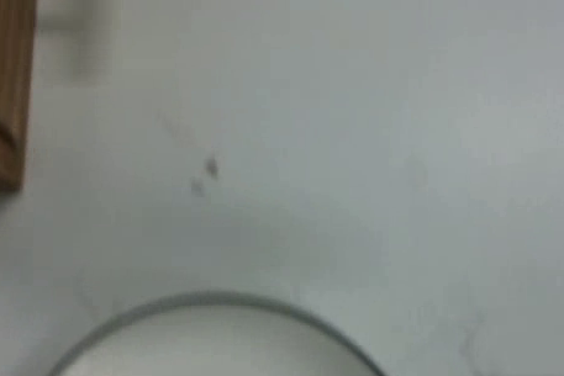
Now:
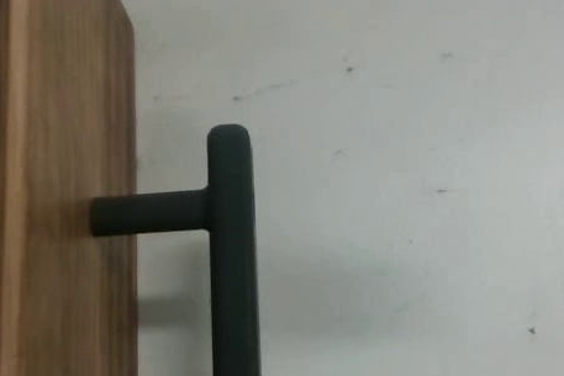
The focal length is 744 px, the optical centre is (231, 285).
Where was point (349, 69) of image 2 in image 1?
out of view
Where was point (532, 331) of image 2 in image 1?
out of view
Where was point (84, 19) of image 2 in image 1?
out of view
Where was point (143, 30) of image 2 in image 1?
out of view
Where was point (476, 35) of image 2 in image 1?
out of view
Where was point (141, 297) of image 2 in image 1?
out of view
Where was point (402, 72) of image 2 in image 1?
out of view
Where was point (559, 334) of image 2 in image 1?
out of view
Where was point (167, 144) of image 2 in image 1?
out of view
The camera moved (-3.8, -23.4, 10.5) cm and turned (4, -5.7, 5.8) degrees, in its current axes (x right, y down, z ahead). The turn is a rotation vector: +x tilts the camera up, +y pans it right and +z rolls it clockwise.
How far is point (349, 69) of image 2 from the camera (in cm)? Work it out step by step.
Match in image 1: out of view, so can't triangulate
Depth ≈ 32.2 cm
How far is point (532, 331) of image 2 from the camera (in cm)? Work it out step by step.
Match in image 1: out of view, so can't triangulate
Depth ≈ 28.6 cm
